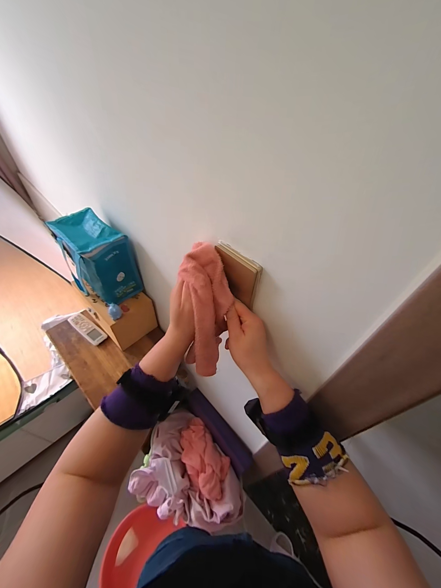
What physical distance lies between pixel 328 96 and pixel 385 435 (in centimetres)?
164.5

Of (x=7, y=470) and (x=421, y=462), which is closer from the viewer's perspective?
(x=7, y=470)

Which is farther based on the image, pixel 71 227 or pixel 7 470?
pixel 7 470

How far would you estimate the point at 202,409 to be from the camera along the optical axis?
869mm

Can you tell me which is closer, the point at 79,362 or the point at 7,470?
the point at 79,362

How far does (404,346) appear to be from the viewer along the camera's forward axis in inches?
8.10

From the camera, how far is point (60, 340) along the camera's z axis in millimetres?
777

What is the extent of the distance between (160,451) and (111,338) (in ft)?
1.410

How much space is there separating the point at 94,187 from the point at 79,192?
0.335 ft

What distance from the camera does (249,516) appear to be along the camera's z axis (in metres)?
1.138

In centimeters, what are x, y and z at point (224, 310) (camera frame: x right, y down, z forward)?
(0.6, 2.7, 35.6)

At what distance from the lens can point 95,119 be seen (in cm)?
125.8

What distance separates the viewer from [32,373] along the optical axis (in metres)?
1.000

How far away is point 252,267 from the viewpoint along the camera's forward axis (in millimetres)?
313

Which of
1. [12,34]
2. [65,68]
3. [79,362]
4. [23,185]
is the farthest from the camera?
[23,185]

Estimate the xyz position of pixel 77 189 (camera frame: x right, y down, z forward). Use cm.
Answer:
(-86.6, -63.5, 135.3)

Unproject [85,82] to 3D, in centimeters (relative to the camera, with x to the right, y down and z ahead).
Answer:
(-69.3, -108.4, 114.4)

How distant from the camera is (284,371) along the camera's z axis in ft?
1.302

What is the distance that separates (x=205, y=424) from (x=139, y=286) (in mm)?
578

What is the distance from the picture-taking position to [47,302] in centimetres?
131.7

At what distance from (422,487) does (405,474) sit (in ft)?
0.252

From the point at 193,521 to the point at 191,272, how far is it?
897 millimetres

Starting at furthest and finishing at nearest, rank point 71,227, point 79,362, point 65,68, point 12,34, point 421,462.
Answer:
point 421,462 → point 65,68 → point 12,34 → point 79,362 → point 71,227
